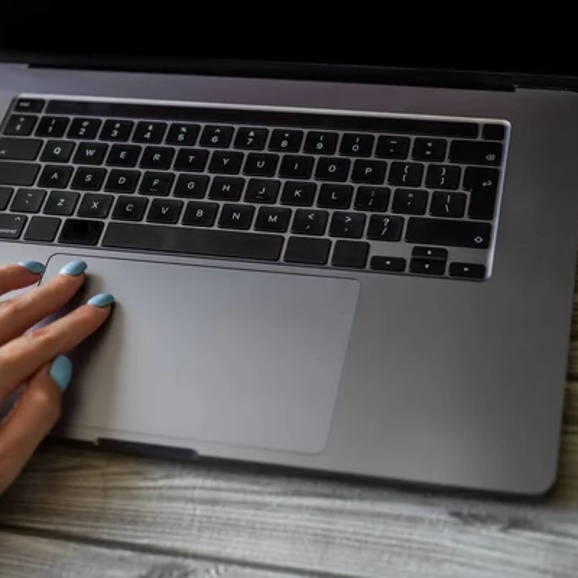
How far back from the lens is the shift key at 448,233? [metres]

0.787 m

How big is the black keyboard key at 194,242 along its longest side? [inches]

3.6 in

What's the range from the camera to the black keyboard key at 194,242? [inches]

31.9 in

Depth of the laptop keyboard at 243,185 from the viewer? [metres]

0.829 m

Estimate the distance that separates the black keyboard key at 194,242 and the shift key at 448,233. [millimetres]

131 mm

